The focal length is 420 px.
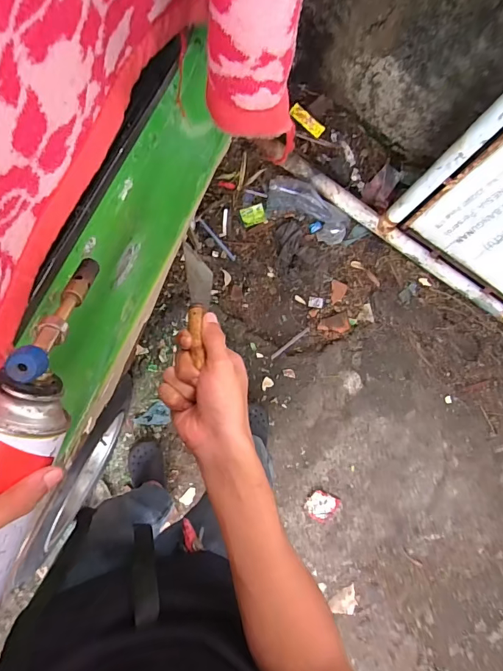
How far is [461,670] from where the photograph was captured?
1.37m

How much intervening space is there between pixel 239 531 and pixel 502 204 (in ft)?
3.99

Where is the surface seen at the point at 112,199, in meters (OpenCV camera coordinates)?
(-0.128, -0.125, 0.403)

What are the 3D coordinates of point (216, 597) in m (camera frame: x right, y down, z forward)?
(-0.035, 0.266, 0.406)

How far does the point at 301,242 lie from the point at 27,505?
1.24m

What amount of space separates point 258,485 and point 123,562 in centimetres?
23.3

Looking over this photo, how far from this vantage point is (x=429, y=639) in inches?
53.81

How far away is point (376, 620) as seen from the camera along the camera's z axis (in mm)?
1340

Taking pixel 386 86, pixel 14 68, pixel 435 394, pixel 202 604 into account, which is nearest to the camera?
pixel 14 68

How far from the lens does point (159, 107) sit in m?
0.41

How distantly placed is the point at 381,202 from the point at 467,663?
1.65m

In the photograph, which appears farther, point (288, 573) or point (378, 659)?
point (378, 659)

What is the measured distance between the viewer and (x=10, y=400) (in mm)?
274

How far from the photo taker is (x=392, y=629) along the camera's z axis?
1.35m

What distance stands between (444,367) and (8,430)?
1.43 meters

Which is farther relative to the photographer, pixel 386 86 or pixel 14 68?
pixel 386 86

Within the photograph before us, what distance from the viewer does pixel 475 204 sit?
120.9cm

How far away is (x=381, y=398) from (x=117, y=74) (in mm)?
1243

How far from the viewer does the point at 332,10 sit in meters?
1.15

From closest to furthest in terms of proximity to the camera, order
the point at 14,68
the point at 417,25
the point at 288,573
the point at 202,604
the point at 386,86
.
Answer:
1. the point at 14,68
2. the point at 288,573
3. the point at 202,604
4. the point at 417,25
5. the point at 386,86

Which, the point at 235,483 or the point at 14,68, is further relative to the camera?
the point at 235,483

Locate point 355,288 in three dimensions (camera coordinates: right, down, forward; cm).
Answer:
(35.3, -15.5, 140.8)

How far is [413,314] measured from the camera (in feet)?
4.59
